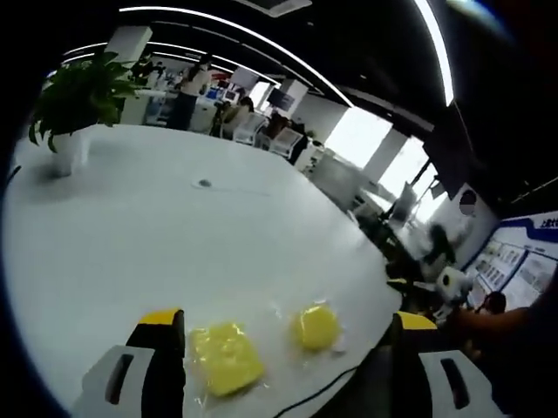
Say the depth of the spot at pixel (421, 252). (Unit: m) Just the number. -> 0.869
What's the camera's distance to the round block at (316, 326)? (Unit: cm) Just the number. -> 26.3
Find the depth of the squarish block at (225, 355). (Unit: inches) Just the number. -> 6.5
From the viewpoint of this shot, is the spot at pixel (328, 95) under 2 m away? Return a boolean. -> False
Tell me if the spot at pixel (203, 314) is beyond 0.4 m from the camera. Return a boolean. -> False
